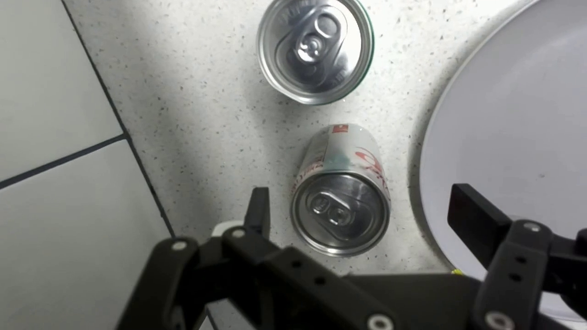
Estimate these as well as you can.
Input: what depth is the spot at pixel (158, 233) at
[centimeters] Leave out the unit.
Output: 31.7
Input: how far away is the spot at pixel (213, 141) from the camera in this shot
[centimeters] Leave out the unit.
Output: 29.5
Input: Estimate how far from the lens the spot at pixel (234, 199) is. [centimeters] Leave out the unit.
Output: 31.0
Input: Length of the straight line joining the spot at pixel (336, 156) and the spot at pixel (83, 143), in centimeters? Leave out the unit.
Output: 20.2
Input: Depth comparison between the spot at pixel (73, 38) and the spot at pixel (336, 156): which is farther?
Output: spot at pixel (73, 38)
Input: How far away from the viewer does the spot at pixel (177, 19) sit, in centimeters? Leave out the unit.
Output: 26.5
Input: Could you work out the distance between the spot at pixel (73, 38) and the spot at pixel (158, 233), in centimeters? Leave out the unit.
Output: 18.3
